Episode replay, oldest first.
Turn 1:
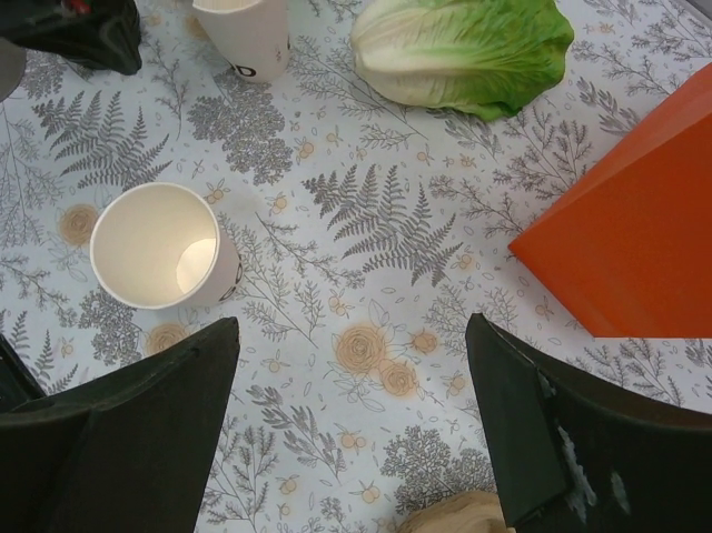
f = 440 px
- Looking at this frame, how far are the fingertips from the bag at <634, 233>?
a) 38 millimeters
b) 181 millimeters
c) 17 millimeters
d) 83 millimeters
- b
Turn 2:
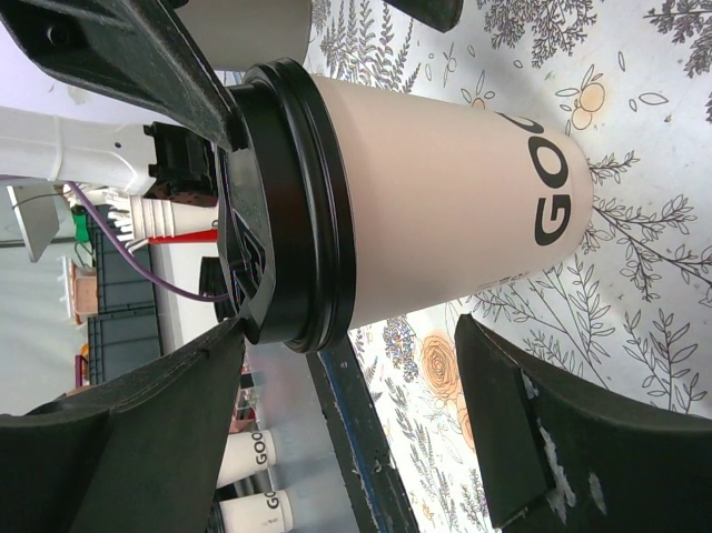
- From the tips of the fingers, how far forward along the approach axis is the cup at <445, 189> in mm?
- 15 millimeters
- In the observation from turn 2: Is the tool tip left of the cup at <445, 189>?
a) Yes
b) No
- a
